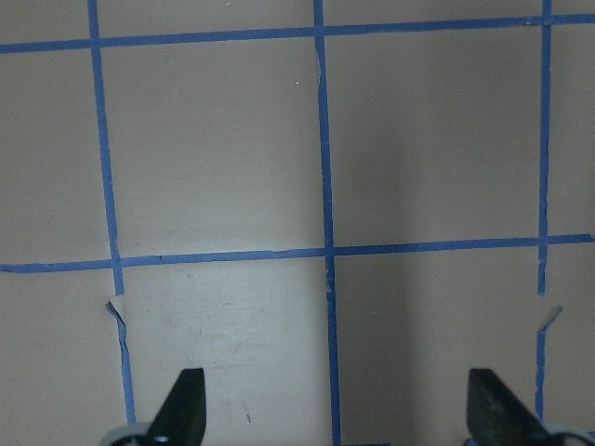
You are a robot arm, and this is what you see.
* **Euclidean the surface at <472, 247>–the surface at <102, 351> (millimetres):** 442
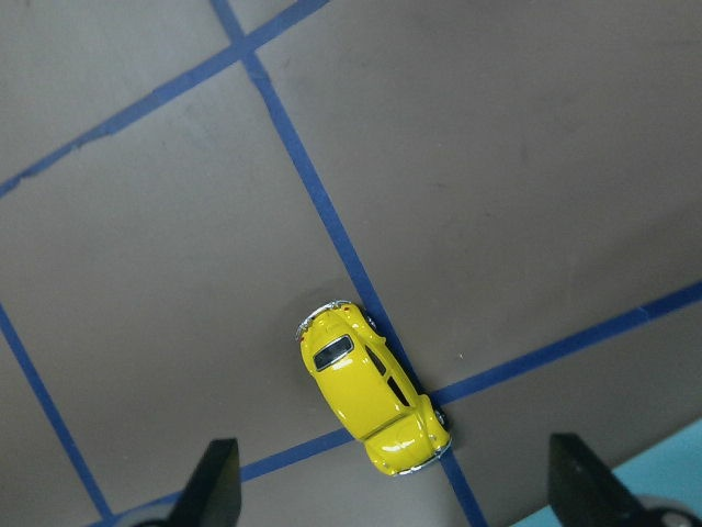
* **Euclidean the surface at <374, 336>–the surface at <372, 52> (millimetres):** 160
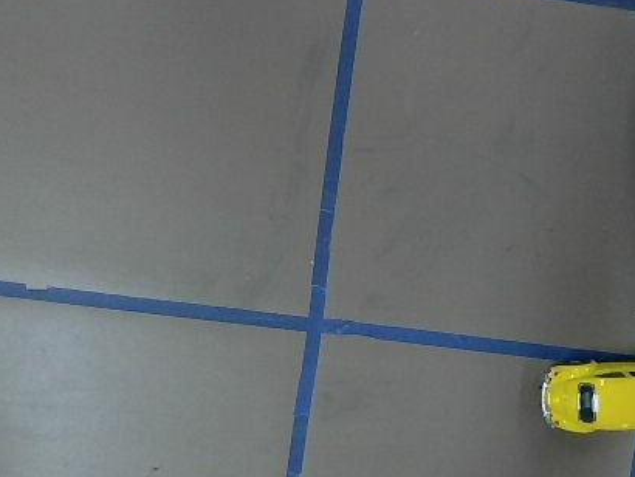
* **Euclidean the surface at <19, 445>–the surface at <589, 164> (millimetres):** 424
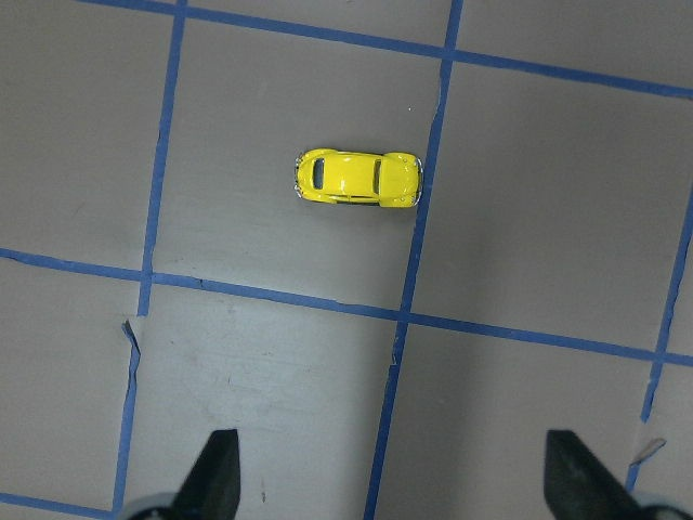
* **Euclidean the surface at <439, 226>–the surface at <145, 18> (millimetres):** 322
